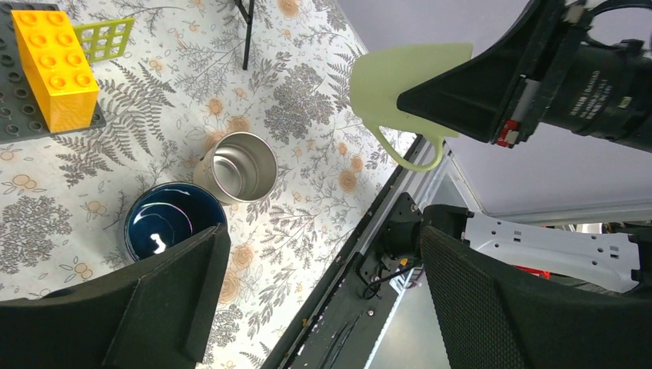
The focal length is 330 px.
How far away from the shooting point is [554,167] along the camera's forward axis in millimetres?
688

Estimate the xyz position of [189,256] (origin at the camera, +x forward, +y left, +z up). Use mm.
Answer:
(107, 45, -22)

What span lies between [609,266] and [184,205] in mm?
498

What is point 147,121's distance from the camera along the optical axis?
14.80 inches

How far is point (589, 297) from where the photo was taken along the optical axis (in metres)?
0.07

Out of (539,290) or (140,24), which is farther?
(140,24)

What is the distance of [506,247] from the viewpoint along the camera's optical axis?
439 millimetres

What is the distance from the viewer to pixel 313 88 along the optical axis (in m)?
0.54

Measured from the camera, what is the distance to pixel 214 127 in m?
0.43

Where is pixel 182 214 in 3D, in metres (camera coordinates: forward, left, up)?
(0.367, 0.162, -0.030)

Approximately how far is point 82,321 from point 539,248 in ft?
1.61

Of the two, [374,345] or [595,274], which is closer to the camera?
[595,274]

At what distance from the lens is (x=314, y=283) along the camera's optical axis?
0.48m

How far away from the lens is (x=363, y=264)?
0.54 meters

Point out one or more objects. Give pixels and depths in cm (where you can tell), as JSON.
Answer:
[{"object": "yellow studded block", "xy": [53, 66], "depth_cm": 23.9}, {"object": "green lattice block", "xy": [104, 37], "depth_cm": 30.4}, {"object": "dark grey studded plate", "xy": [11, 115]}]

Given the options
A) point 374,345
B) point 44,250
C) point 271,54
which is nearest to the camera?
point 44,250

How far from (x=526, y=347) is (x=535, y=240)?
1.428 feet

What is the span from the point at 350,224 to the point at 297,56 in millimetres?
288
